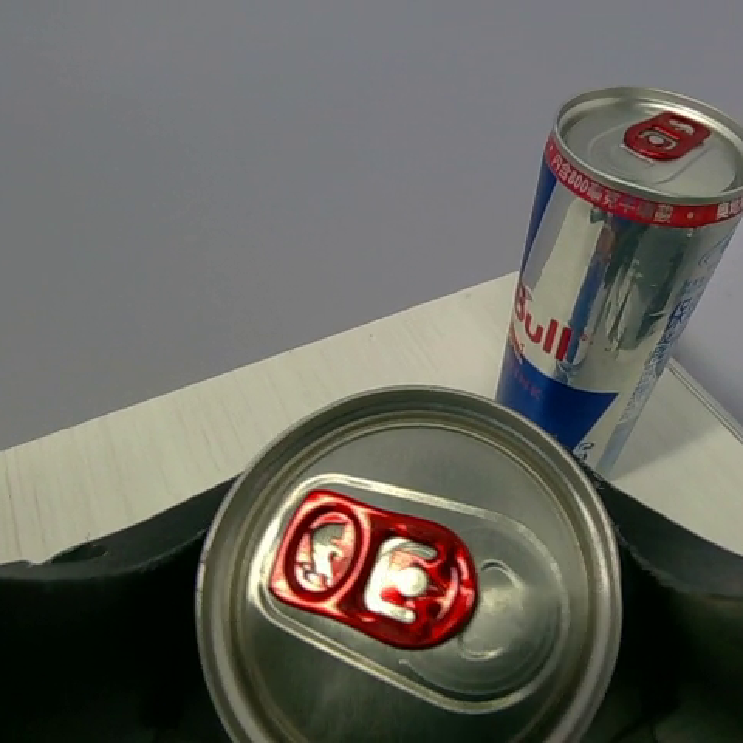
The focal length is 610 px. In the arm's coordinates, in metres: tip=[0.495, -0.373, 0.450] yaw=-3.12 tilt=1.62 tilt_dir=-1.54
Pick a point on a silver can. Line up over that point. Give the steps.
Silver can: at (410, 573)
Going straight down, the gripper lands at: (417, 578)
Gap right in the image ≈ -0.002 m
Gap up in the image ≈ -0.056 m
Image right, in the arm's axes = (cos(yaw), sin(yaw)) = (cos(-3.12), sin(-3.12)) = (-1.000, -0.022)
Image up, in the arm's axes = (-sin(yaw), cos(yaw)) = (0.022, -1.000)
Move = gap right × image right + gap up × image up = -0.002 × (-1.000, -0.022) + (-0.056) × (0.022, -1.000) = (0.001, 0.056) m
New position = tip + move = (0.495, -0.373) + (0.001, 0.056) = (0.496, -0.317) m
Distance to move = √(0.001² + 0.056²) = 0.056 m
Lined up before the move (within 0.02 m)? 0.056 ≥ 0.02, so no
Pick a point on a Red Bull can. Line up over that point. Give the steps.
Red Bull can: at (647, 174)
Going straight down, the gripper lands at: (417, 578)
Gap right in the image ≈ 0.046 m
Gap up in the image ≈ 0.041 m
Image right, in the arm's axes = (cos(yaw), sin(yaw)) = (cos(-3.12), sin(-3.12)) = (-1.000, -0.022)
Image up, in the arm's axes = (-sin(yaw), cos(yaw)) = (0.022, -1.000)
Move = gap right × image right + gap up × image up = 0.046 × (-1.000, -0.022) + 0.041 × (0.022, -1.000) = (-0.045, -0.042) m
New position = tip + move = (0.495, -0.373) + (-0.045, -0.042) = (0.450, -0.415) m
Distance to move = √((-0.045)² + (-0.042)²) = 0.062 m
Lined up before the move (within 0.02 m)? 0.062 ≥ 0.02, so no
